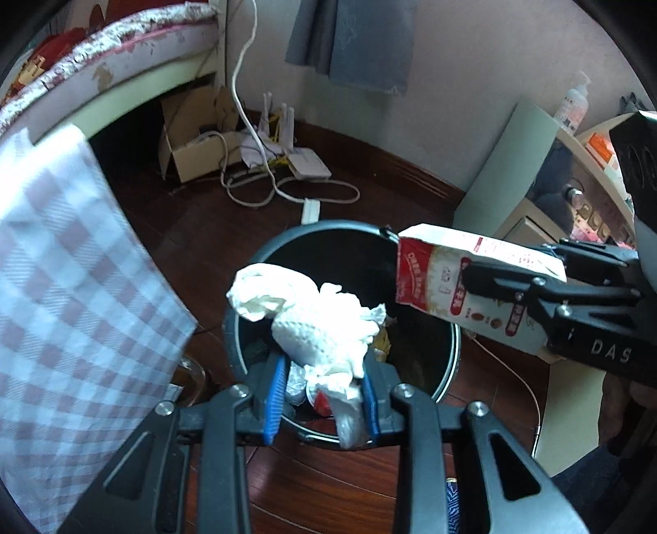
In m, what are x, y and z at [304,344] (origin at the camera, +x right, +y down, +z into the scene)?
(-0.006, 0.025, 0.094)

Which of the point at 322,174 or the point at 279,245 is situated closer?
the point at 279,245

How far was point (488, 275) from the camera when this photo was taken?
0.356ft

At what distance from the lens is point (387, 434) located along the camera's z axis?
6.4 centimetres

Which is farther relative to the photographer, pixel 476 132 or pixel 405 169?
pixel 405 169

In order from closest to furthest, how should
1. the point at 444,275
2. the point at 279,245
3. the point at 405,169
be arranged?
the point at 444,275 < the point at 279,245 < the point at 405,169

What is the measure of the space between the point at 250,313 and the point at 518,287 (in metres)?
0.12

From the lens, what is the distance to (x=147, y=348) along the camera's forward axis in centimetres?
15.8

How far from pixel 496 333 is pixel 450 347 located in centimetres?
12.3

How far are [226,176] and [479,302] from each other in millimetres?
717

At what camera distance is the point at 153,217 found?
559 millimetres

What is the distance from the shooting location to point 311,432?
176mm

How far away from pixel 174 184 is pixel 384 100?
0.66 meters

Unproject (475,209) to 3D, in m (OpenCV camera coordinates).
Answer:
(0.381, -0.176, 0.519)

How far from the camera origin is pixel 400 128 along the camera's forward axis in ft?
2.01

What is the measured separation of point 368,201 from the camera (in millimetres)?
667

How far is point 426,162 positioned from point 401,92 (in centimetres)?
29.5

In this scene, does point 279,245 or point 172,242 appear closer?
point 279,245

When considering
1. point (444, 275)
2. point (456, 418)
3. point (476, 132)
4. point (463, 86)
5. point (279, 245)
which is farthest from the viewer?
point (476, 132)

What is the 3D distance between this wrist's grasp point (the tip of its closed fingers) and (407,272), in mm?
67

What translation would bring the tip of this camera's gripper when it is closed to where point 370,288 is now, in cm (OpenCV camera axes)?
(7.3, -2.2, 23.1)

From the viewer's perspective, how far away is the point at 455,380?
1.481 feet

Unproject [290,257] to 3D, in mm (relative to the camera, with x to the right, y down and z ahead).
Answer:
(-35, -27, 291)

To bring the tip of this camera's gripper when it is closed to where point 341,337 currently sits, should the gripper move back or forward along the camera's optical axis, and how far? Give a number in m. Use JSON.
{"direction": "back", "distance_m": 0.036}

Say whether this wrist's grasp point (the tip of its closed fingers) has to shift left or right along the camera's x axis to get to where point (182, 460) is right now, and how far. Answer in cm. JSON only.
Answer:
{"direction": "left", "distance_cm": 4.3}

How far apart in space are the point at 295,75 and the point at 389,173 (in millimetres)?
447

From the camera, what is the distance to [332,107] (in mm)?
649
